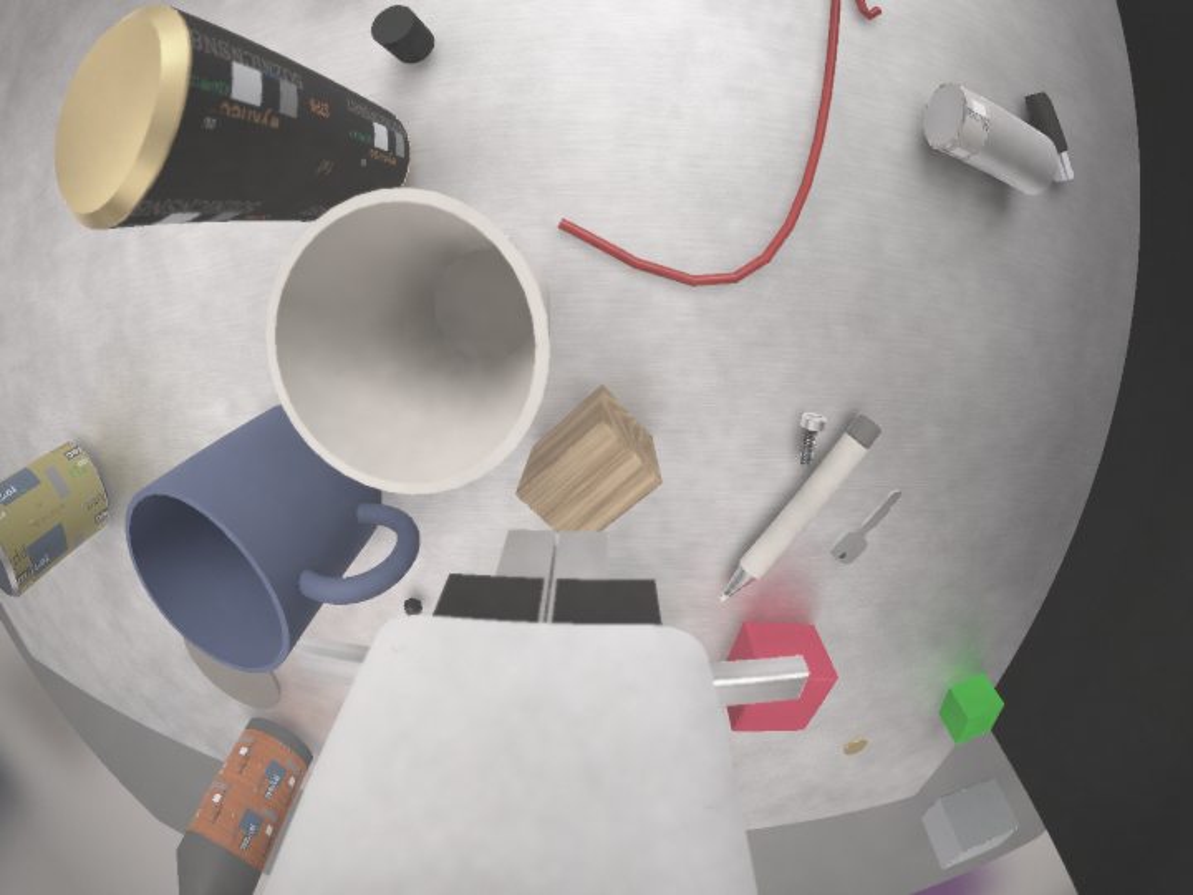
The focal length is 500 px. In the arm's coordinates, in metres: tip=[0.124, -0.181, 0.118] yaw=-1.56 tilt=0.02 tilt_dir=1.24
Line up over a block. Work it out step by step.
Block: pixel (590, 466)
Where the gripper would land: (568, 482)
Offset right in the image ≈ 0.007 m
Offset up in the image ≈ 0.006 m
Image right, in the arm's axes = (cos(yaw), sin(yaw)) = (cos(-1.56), sin(-1.56)) = (0.011, -1.000)
Image up, in the arm's axes = (-sin(yaw), cos(yaw)) = (1.000, 0.011)
Move = offset right × image right + offset up × image up = 0.007 × (0.011, -1.000) + 0.006 × (1.000, 0.011) = (0.006, -0.007) m
Goal = tip + move = (0.124, -0.181) + (0.006, -0.007) = (0.130, -0.188) m
Length of the move = √(0.006² + (-0.007)²) = 0.009 m
Lined up to begin with (within 0.02 m)? 0.009 < 0.02, so yes
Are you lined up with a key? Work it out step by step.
Key: pixel (855, 539)
Where the gripper would land: (568, 482)
Offset right in the image ≈ 0.144 m
Offset up in the image ≈ -0.054 m
Image right, in the arm's axes = (cos(yaw), sin(yaw)) = (cos(-1.56), sin(-1.56)) = (0.011, -1.000)
Image up, in the arm's axes = (-sin(yaw), cos(yaw)) = (1.000, 0.011)
Move = offset right × image right + offset up × image up = 0.144 × (0.011, -1.000) + (-0.054) × (1.000, 0.011) = (-0.052, -0.145) m
Goal = tip + move = (0.124, -0.181) + (-0.052, -0.145) = (0.072, -0.326) m
Length of the move = √((-0.052)² + (-0.145)²) = 0.154 m
Lined up (within 0.02 m)? 0.154 ≥ 0.02, so no
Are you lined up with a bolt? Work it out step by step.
Bolt: pixel (811, 435)
Where the gripper would land: (568, 482)
Offset right in the image ≈ 0.104 m
Offset up in the image ≈ 0.005 m
Image right, in the arm's axes = (cos(yaw), sin(yaw)) = (cos(-1.56), sin(-1.56)) = (0.011, -1.000)
Image up, in the arm's axes = (-sin(yaw), cos(yaw)) = (1.000, 0.011)
Move = offset right × image right + offset up × image up = 0.104 × (0.011, -1.000) + 0.005 × (1.000, 0.011) = (0.006, -0.104) m
Goal = tip + move = (0.124, -0.181) + (0.006, -0.104) = (0.130, -0.285) m
Length of the move = √(0.006² + (-0.104)²) = 0.104 m
Lined up (within 0.02 m)? 0.104 ≥ 0.02, so no
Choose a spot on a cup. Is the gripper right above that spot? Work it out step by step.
Cup: pixel (410, 340)
Where the gripper would land: (568, 482)
Offset right in the image ≈ -0.060 m
Offset up in the image ≈ 0.048 m
Image right, in the arm's axes = (cos(yaw), sin(yaw)) = (cos(-1.56), sin(-1.56)) = (0.011, -1.000)
Image up, in the arm's axes = (-sin(yaw), cos(yaw)) = (1.000, 0.011)
Move = offset right × image right + offset up × image up = -0.060 × (0.011, -1.000) + 0.048 × (1.000, 0.011) = (0.047, 0.061) m
Goal = tip + move = (0.124, -0.181) + (0.047, 0.061) = (0.171, -0.120) m
Length of the move = √(0.047² + 0.061²) = 0.077 m
Lined up (within 0.02 m)? 0.077 ≥ 0.02, so no
